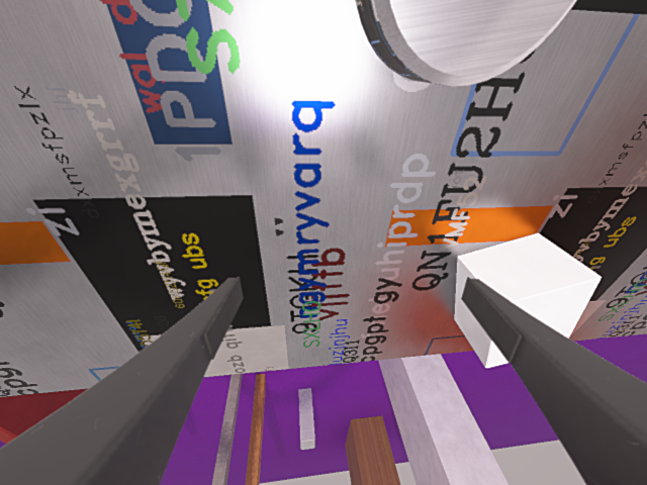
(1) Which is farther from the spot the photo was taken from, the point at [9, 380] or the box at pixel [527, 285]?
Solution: point at [9, 380]
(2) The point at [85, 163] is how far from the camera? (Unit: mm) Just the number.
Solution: 138
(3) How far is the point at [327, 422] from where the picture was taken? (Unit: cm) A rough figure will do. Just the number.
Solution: 238
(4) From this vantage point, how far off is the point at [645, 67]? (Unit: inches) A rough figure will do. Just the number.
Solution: 6
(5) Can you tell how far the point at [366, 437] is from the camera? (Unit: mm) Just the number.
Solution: 2285
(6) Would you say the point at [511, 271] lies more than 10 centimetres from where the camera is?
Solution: yep
